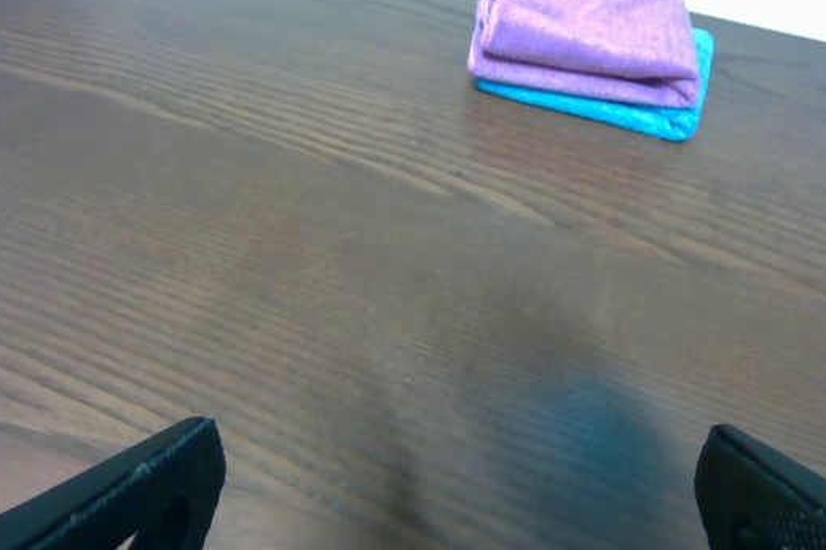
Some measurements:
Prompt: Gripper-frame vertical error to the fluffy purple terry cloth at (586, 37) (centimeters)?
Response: It's 5.7 cm up.

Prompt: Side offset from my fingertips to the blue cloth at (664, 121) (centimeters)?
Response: About 14.1 cm to the right.

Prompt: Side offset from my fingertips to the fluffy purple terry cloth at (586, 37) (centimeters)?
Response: About 8.3 cm to the right.

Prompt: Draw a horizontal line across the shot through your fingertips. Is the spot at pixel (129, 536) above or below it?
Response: The spot at pixel (129, 536) appears below the fingertips in the shot.

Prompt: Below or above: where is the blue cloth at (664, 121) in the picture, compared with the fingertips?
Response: The blue cloth at (664, 121) appears above the fingertips in the picture.

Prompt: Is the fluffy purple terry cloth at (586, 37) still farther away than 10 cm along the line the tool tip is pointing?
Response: Yes.

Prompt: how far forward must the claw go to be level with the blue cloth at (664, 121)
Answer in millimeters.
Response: 287 mm or so.

